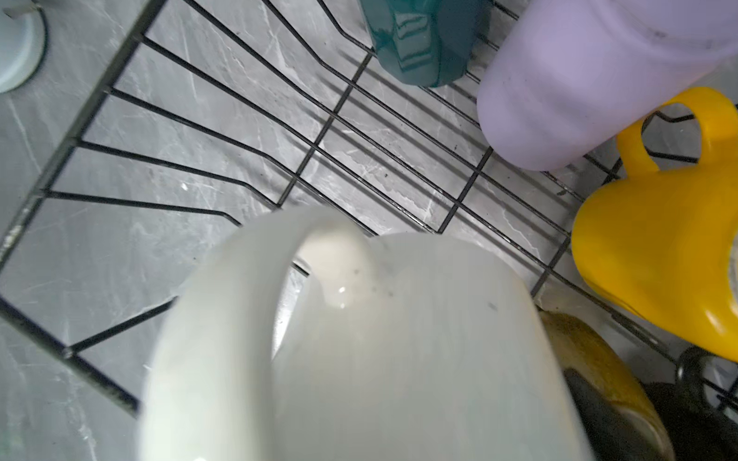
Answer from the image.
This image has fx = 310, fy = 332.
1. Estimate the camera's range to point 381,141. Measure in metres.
0.245
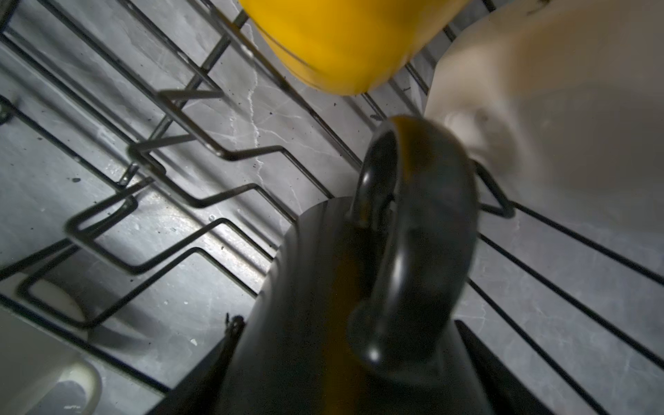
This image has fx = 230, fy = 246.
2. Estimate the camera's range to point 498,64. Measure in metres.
0.075
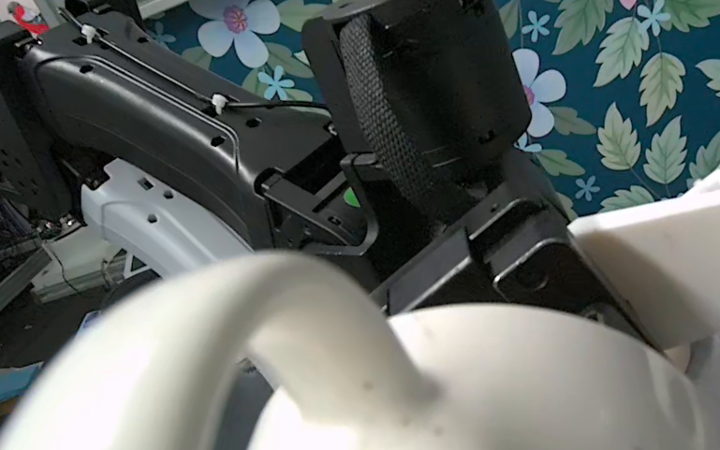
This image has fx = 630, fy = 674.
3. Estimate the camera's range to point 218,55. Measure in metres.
0.699
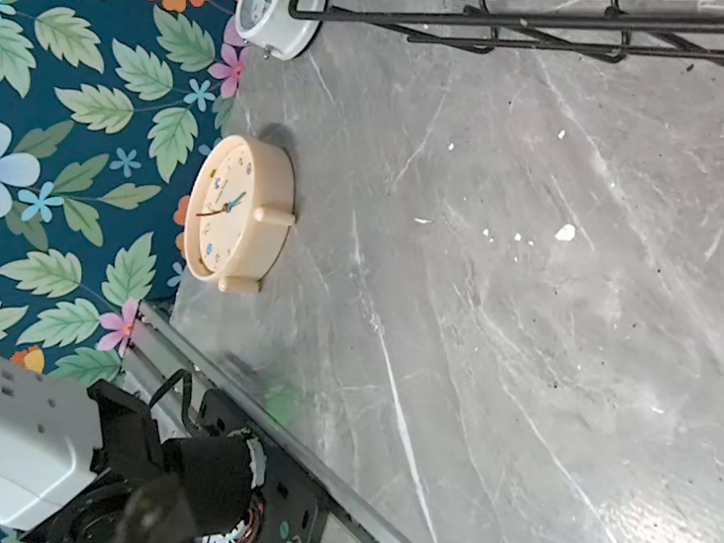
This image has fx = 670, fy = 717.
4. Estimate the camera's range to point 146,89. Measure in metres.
0.778
